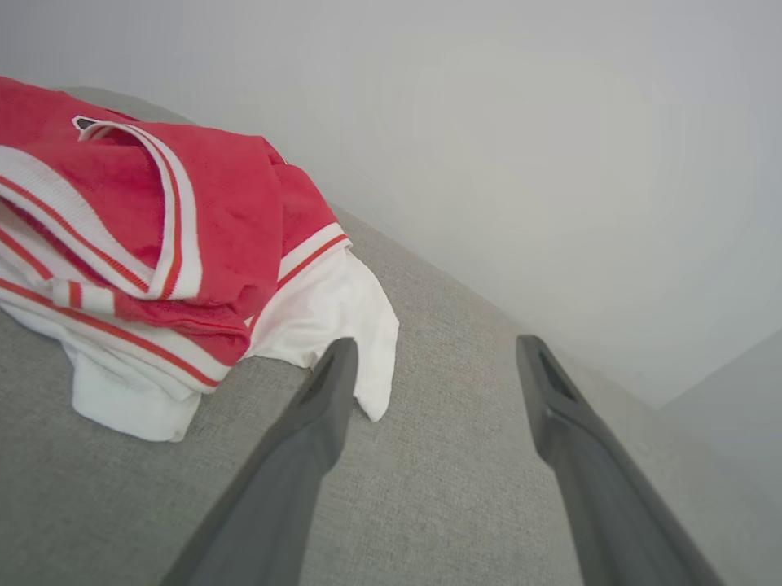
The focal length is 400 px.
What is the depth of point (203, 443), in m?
0.18
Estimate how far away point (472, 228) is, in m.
0.60
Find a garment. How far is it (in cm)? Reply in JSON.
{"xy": [155, 245], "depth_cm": 16.6}
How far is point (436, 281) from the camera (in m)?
0.40
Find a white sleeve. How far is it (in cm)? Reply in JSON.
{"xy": [330, 306], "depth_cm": 24.9}
